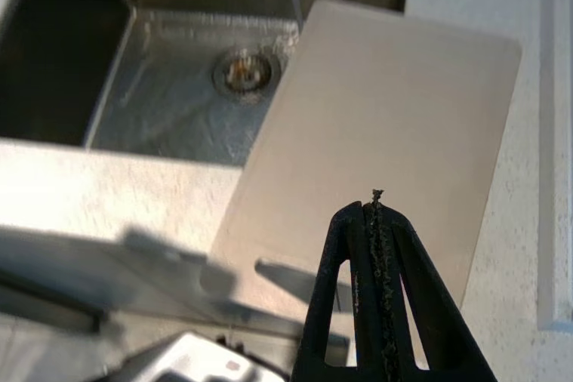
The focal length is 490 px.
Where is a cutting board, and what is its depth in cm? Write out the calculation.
Position in the image: (386, 118)
Endpoints: (255, 144), (486, 199)
Span in pixels = √((486 - 255)² + (199 - 144)²) = 237 px
Actual span ≈ 25.9 cm
Depth = focal length · actual span / span in pixels = 490 · 25.9 / 237 = 53.5 cm
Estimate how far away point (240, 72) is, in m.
0.826
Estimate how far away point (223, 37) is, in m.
0.865
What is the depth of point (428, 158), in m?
0.526
